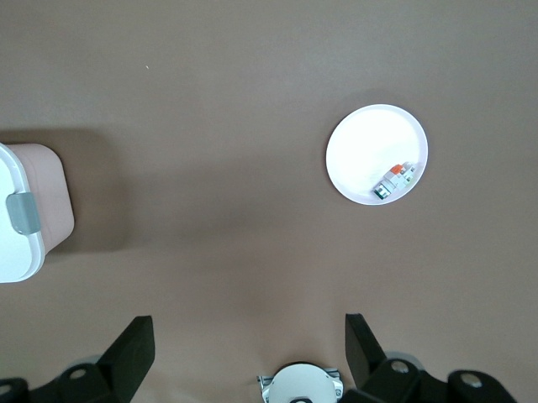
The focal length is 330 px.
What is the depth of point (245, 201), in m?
0.636
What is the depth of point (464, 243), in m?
0.650
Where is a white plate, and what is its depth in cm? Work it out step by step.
Location: (361, 143)
Edges: (325, 154), (427, 154)
Span in pixels = 427 - 325 = 102 px
Actual span ≈ 18.6 cm
Distance from the camera = focal length · actual span / span in pixels = 330 · 18.6 / 102 = 60.2 cm
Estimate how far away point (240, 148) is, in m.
0.609
